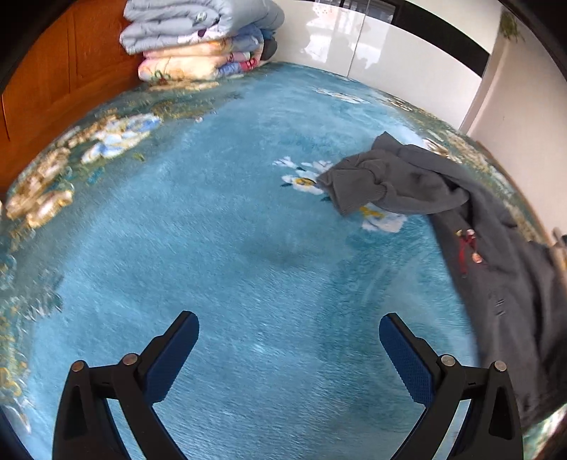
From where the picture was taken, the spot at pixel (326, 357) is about 14.3 centimeters away.
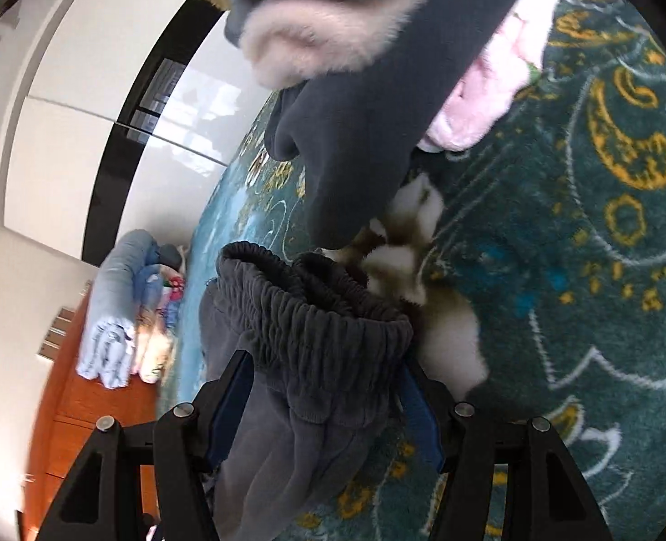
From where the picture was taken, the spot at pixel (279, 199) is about 36.0 centimeters away.
